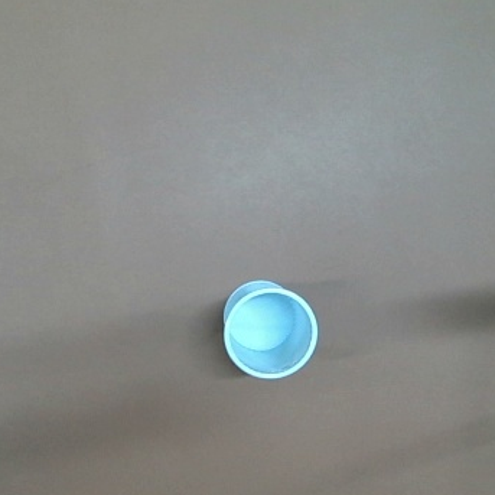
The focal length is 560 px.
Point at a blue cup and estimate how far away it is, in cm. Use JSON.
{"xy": [269, 323], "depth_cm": 62.5}
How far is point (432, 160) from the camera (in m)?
0.605
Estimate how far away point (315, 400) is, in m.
0.649
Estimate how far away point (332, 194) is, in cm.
61.2
